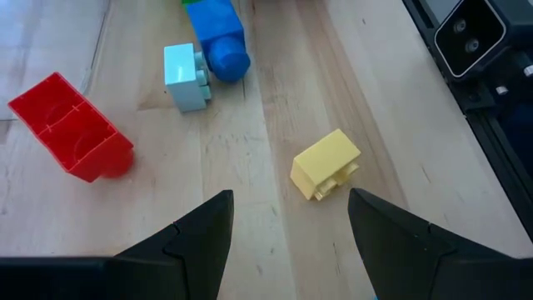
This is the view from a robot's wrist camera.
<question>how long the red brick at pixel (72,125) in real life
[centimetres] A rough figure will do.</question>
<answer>I make the red brick at pixel (72,125) about 7 cm.</answer>
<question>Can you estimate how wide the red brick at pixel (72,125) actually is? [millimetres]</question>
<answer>Probably around 32 mm.</answer>
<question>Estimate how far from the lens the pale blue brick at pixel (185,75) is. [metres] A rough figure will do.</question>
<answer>Close to 0.17 m.</answer>
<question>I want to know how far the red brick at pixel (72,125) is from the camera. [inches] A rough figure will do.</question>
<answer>It's about 6 in away.</answer>
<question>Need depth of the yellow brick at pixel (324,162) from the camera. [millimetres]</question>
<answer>141 mm, roughly.</answer>
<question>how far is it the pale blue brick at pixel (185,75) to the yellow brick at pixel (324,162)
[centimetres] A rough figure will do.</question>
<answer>It comes to 10 cm.</answer>
